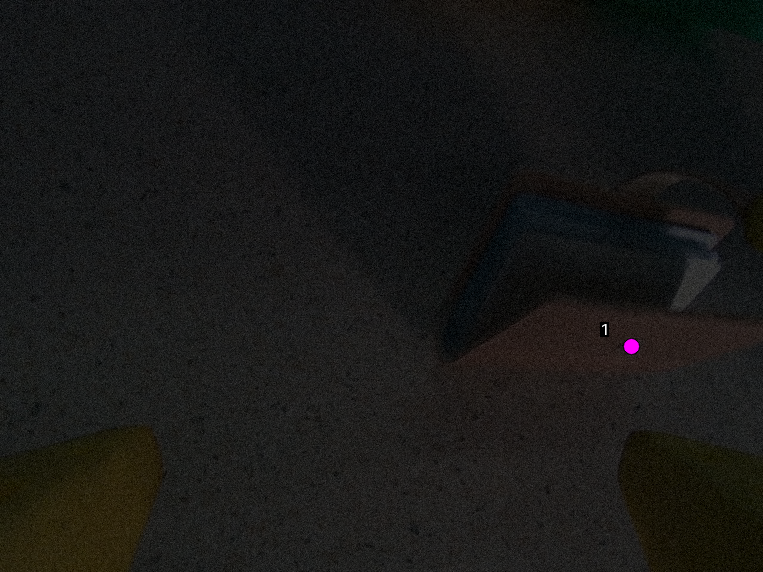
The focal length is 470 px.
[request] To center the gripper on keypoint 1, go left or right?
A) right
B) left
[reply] A)
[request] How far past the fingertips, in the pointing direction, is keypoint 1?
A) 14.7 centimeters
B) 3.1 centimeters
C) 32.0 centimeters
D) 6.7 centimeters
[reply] D)
